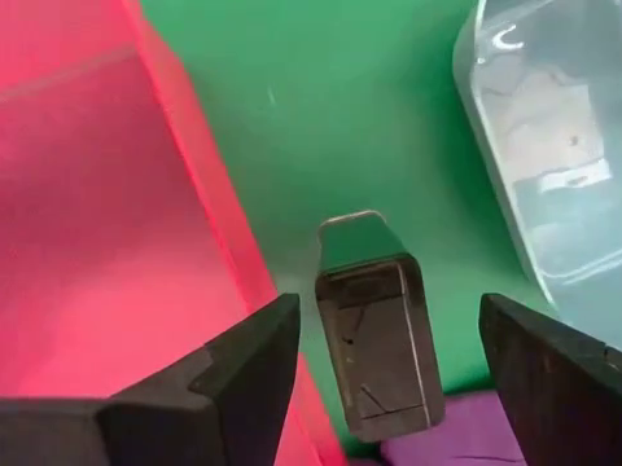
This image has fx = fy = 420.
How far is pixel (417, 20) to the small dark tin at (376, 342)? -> about 138 millimetres
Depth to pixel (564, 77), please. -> about 175 millimetres
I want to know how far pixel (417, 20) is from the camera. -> about 176 millimetres
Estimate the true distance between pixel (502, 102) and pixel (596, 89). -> about 45 millimetres
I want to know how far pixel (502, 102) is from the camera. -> about 178 millimetres
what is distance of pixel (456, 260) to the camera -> about 198 millimetres
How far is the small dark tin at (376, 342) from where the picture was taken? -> about 117 millimetres
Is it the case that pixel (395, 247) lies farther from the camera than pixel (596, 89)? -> no
